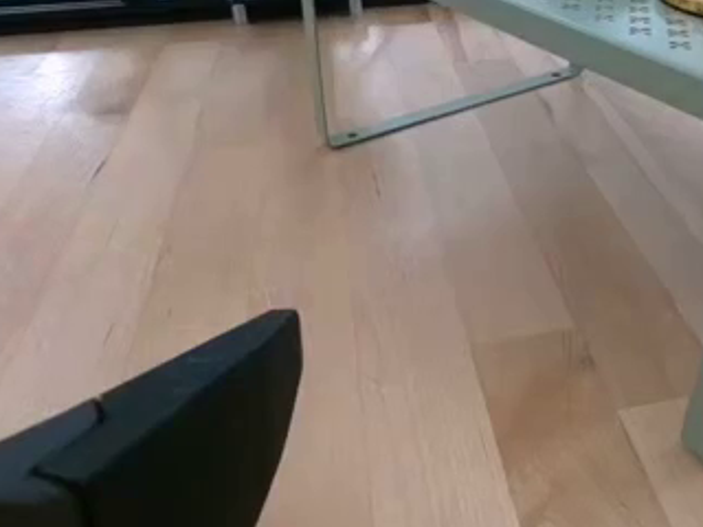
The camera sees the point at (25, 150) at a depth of 50 cm.
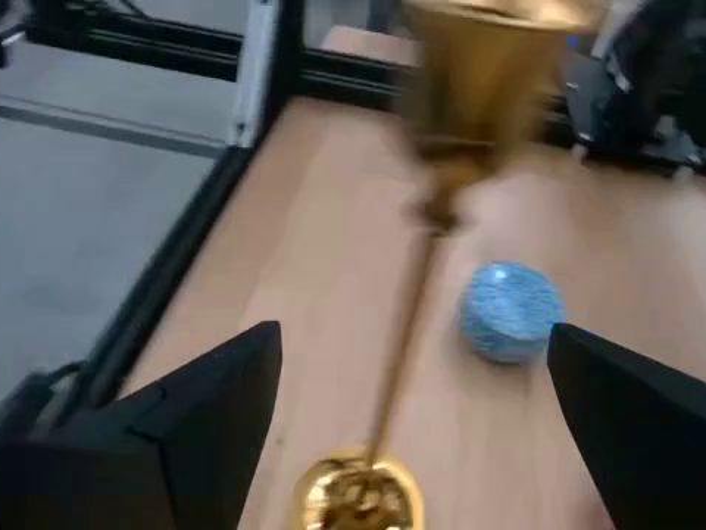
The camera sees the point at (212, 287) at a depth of 33 cm.
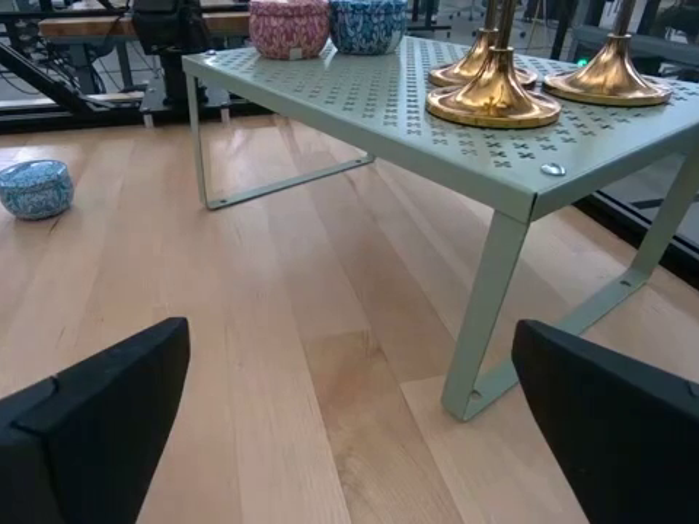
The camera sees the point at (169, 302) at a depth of 32 cm.
